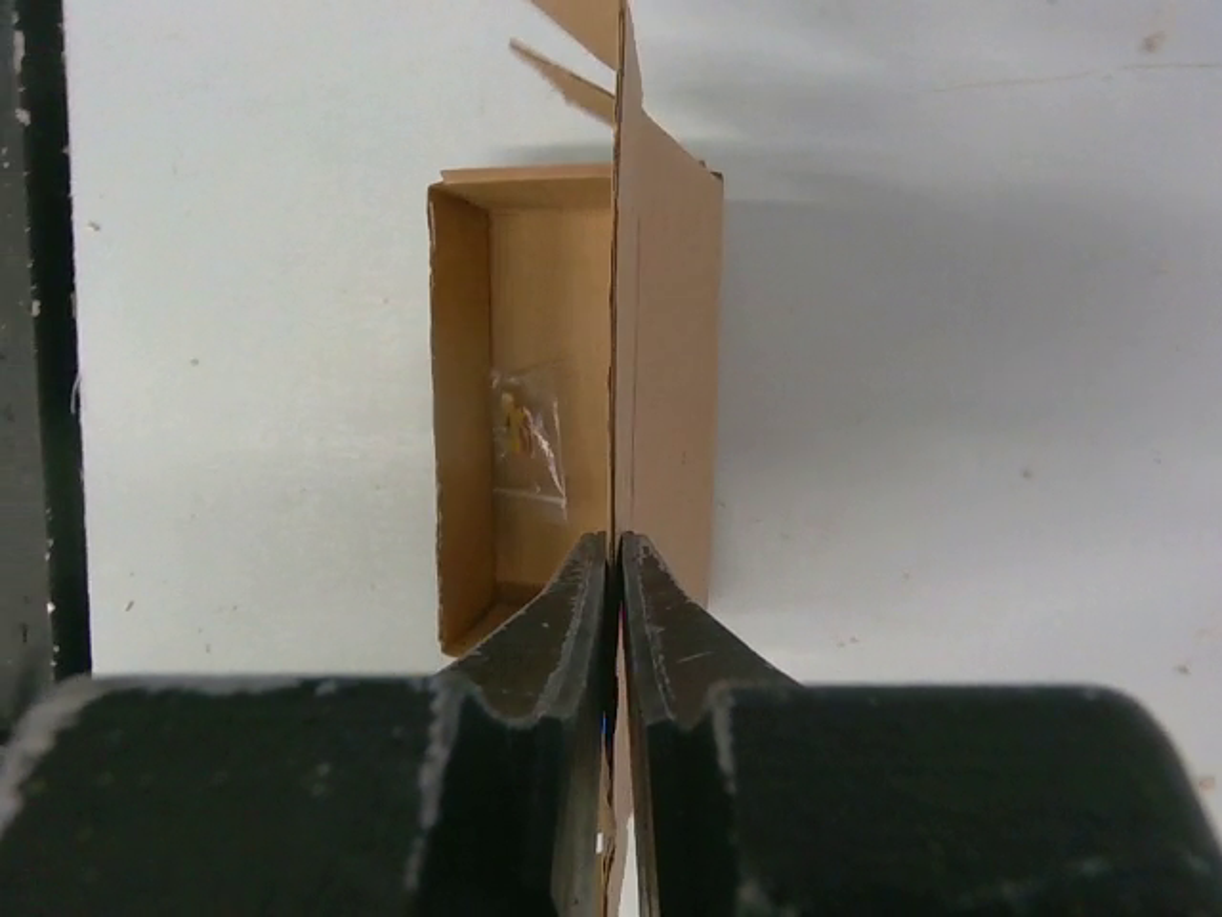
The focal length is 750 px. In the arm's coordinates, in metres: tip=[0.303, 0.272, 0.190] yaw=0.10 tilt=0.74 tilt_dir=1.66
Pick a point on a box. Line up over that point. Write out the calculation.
Box: at (579, 272)
Spot straight below the gripper: (606, 429)
Gap right in the image ≈ -0.011 m
Gap up in the image ≈ 0.064 m
Image right, in the arm's axes = (cos(yaw), sin(yaw)) = (cos(0.10), sin(0.10)) = (0.995, 0.100)
Image up, in the arm's axes = (-sin(yaw), cos(yaw)) = (-0.100, 0.995)
Move = gap right · image right + gap up · image up = -0.011 · (0.995, 0.100) + 0.064 · (-0.100, 0.995) = (-0.017, 0.063) m
New position = tip + move = (0.303, 0.272) + (-0.017, 0.063) = (0.286, 0.335) m
Length of the move = √((-0.017)² + 0.063²) = 0.065 m
Lined up already (within 0.02 m)? 0.065 ≥ 0.02, so no
